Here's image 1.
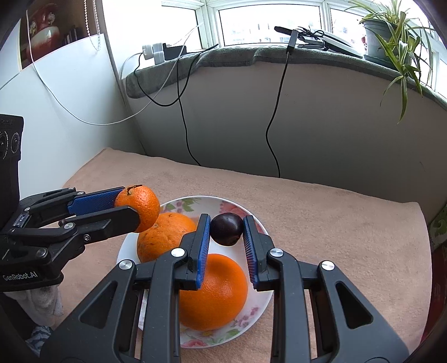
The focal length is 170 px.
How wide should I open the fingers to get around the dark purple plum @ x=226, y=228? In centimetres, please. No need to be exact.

About 2 cm across.

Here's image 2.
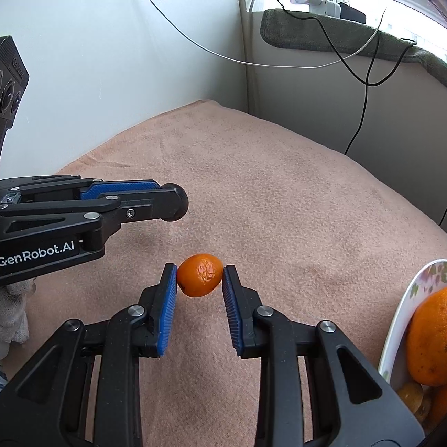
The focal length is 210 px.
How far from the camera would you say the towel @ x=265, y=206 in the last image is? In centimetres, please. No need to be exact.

Roughly 18 cm.

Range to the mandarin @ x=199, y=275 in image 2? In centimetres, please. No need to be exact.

11 cm.

